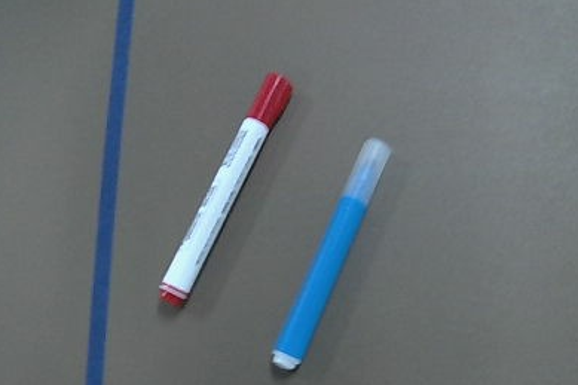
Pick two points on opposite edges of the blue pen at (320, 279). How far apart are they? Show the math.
True span ≈ 13.4 cm
Edge pixels: (282, 368), (381, 140)
Apparent span = √((381 - 282)² + (368 - 140)²) = 249 px
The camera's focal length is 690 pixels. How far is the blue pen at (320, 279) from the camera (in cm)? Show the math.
Distance from the camera = focal length × true span / apparent span = 690 × 13.4 / 249 = 37.1 cm
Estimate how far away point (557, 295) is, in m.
0.348
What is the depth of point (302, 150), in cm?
38.9
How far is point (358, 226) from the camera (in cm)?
37.0
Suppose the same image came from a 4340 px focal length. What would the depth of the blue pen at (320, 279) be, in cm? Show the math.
Distance from the camera = focal length × true span / apparent span = 4340 × 13.4 / 249 = 233.6 cm
